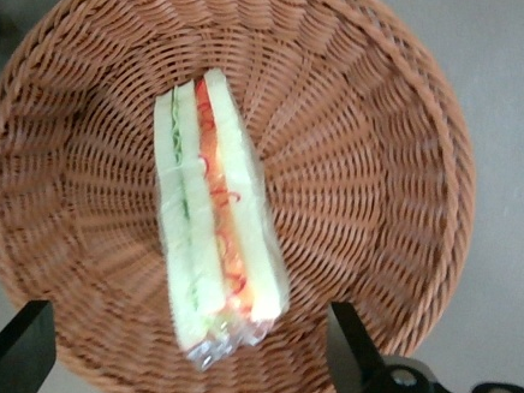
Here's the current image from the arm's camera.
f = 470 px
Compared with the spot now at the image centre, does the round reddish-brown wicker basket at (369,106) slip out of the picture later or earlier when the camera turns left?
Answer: earlier
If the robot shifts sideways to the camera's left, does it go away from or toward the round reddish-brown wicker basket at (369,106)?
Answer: away from
